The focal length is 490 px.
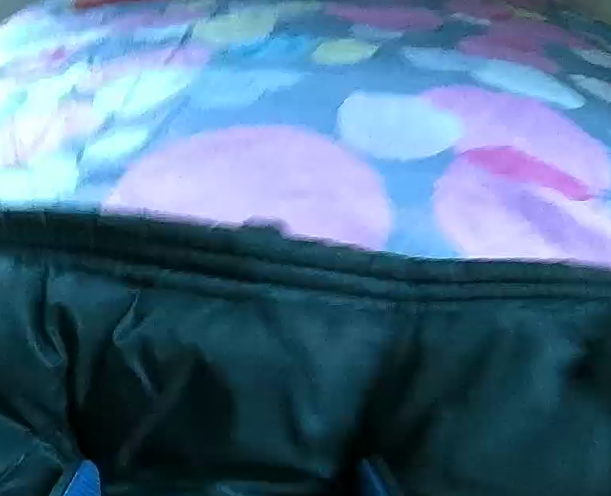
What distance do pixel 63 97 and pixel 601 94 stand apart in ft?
1.693

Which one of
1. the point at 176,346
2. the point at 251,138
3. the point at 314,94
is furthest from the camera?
the point at 314,94

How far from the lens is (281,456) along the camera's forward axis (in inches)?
4.31

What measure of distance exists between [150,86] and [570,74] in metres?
0.417

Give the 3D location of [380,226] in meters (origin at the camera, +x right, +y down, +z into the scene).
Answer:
(0.034, -0.010, 0.220)

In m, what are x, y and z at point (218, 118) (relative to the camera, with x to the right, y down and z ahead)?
(-0.055, -0.089, 0.317)

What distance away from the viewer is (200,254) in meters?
0.112

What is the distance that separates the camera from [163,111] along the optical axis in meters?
0.337

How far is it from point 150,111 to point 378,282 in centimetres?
28.5

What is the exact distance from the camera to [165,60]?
455 mm

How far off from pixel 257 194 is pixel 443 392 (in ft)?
0.508

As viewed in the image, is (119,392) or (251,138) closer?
(119,392)

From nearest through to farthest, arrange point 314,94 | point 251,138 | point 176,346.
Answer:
point 176,346
point 251,138
point 314,94

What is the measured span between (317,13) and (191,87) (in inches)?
11.98

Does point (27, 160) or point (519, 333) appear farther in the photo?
point (27, 160)

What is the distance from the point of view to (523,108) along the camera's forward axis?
0.339 m

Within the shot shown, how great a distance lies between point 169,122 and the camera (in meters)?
0.319

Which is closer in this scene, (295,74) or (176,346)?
(176,346)

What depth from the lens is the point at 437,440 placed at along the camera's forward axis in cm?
11.0

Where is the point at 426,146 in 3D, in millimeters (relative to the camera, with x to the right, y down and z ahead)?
(71, -61, 277)

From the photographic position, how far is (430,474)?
0.352ft

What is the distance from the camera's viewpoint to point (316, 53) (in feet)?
1.408

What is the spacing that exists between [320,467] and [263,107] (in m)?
0.265
